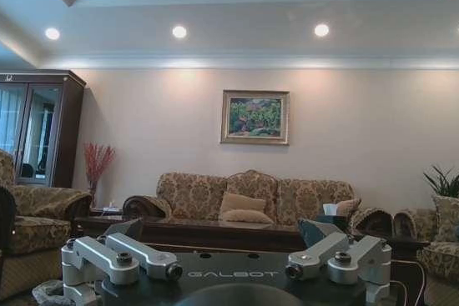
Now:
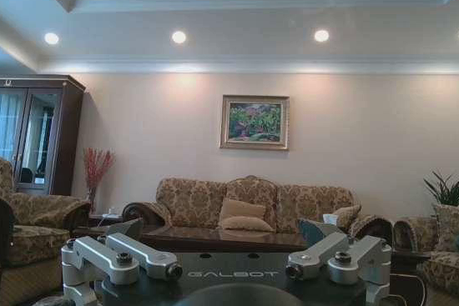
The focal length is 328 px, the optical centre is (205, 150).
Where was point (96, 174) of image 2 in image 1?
[97, 169]
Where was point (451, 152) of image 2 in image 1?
[451, 146]
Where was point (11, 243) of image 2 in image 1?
[12, 232]
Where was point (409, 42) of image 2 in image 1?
[409, 36]
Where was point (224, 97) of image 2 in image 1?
[225, 92]
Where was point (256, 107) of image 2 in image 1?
[256, 102]
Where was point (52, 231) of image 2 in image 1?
[54, 221]
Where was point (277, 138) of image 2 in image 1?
[277, 133]
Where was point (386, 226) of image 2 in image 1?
[386, 218]
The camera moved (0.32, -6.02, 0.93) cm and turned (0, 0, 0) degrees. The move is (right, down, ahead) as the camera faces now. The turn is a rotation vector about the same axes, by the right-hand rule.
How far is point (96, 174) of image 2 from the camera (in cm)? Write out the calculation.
Match in image 1: (97, 169)
Lens distortion: small
Corrected for the turn = (97, 169) rotated by (0, 0, 0) degrees = (97, 169)
Shift in y = 169 - 174 = -5 px, too small to triangulate
Depth by eye ≈ 384.6 cm
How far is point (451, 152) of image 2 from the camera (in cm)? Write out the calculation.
Match in image 1: (451, 146)
Lens distortion: small
Corrected for the turn = (451, 146) rotated by (0, 0, 0) degrees = (451, 146)
Shift in y = 146 - 152 = -6 px, too small to triangulate
Depth by eye ≈ 353.6 cm
